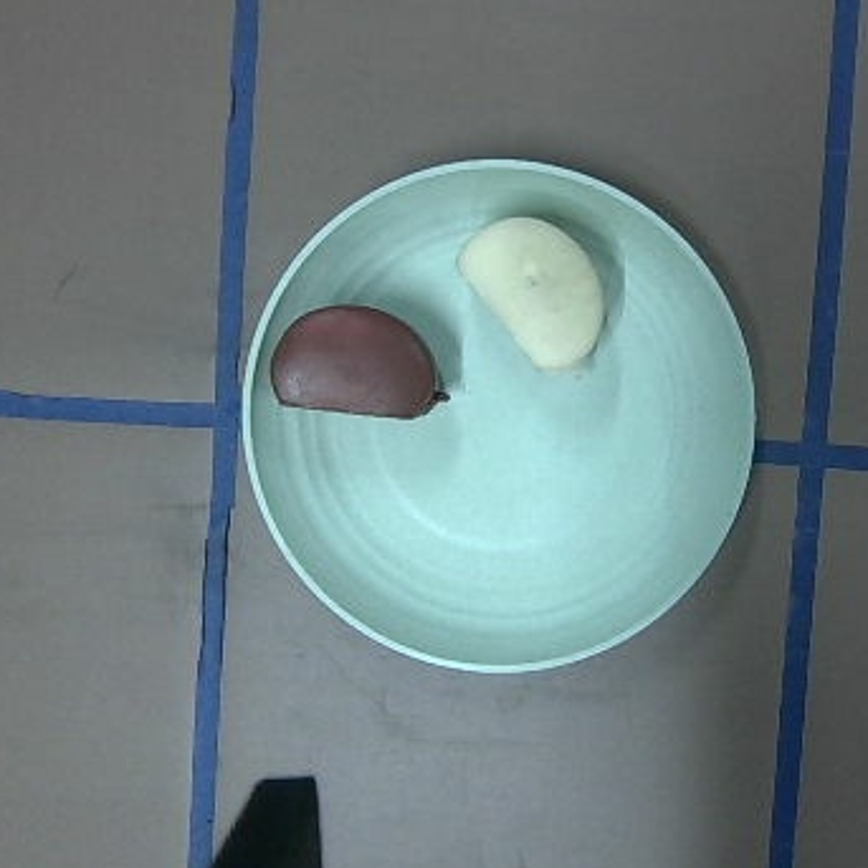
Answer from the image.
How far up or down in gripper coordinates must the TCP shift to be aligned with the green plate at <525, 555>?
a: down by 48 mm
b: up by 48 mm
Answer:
a
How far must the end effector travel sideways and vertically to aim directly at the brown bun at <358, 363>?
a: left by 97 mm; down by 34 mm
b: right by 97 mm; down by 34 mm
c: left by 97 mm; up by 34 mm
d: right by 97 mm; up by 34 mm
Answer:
c
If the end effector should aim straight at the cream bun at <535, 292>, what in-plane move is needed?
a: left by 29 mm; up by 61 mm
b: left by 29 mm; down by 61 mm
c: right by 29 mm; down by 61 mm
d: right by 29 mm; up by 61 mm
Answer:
a
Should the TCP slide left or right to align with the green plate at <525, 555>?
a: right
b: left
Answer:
b
